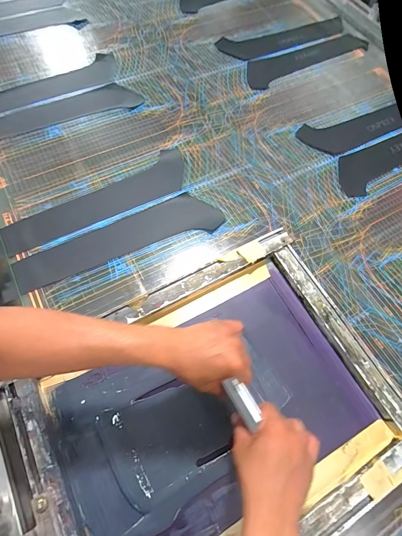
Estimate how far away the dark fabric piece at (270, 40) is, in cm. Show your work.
Edges: (219, 51), (343, 29)
Actual span ≈ 37.6 cm
Span in pixels = √((343 - 219)² + (51 - 29)²) = 126 px
Focal length ≈ 300 px
Depth = focal length × actual span / span in pixels = 300 × 37.6 / 126 = 89.5 cm
